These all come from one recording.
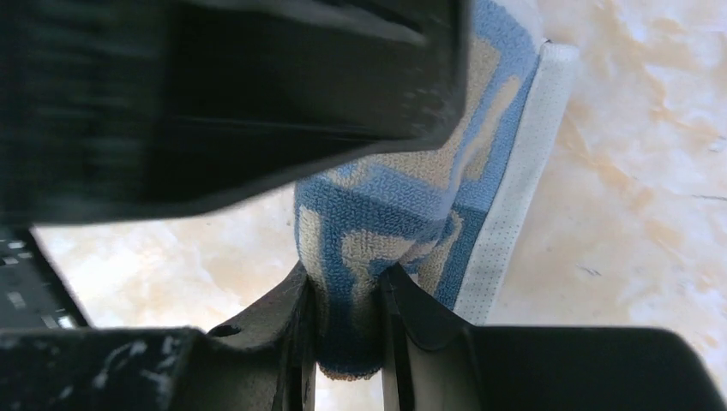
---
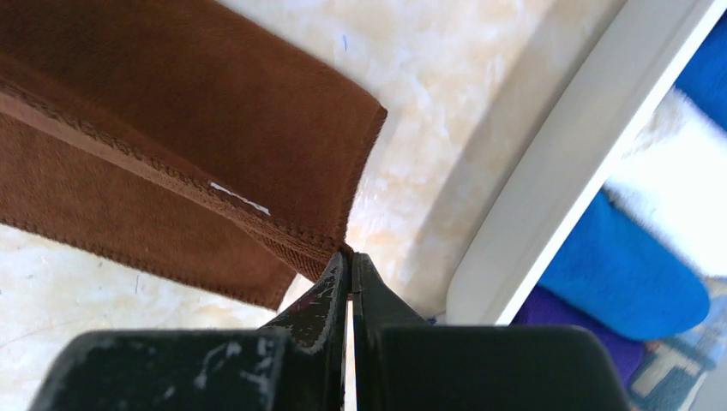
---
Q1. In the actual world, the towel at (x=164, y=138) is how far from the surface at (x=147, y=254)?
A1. 3 inches

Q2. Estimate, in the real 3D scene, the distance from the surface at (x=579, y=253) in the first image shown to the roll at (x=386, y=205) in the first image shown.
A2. 4 inches

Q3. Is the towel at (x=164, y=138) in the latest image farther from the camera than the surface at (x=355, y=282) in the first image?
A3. yes

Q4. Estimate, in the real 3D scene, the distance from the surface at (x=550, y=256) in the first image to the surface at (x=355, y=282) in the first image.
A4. 4 inches

